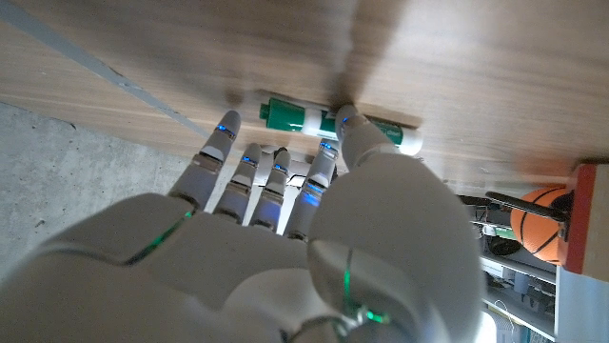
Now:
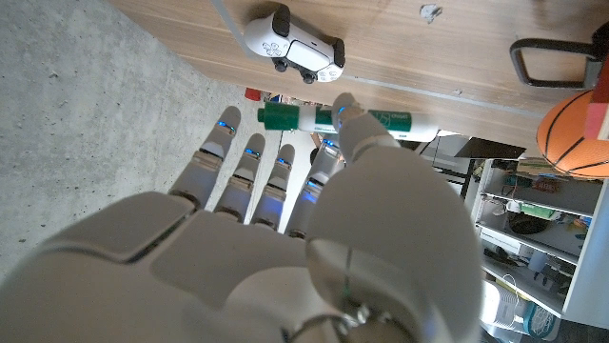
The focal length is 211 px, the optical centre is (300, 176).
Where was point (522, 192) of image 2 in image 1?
[494, 216]
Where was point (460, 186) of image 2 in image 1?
hidden
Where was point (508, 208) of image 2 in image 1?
[484, 232]
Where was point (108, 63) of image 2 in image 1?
[98, 187]
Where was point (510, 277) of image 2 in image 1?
[501, 303]
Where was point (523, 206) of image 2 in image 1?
[497, 230]
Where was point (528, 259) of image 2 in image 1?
[512, 281]
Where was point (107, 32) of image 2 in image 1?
[98, 159]
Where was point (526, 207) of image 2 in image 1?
[500, 230]
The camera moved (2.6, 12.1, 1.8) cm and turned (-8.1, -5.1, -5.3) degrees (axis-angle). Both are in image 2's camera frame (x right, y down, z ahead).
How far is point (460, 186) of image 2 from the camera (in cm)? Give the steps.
In image 1: hidden, so can't triangulate
Depth ≈ 211.5 cm
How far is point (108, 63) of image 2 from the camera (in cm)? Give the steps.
In image 1: (98, 187)
Lens distortion: small, but non-square pixels can throw off triangulation
Depth ≈ 38.7 cm
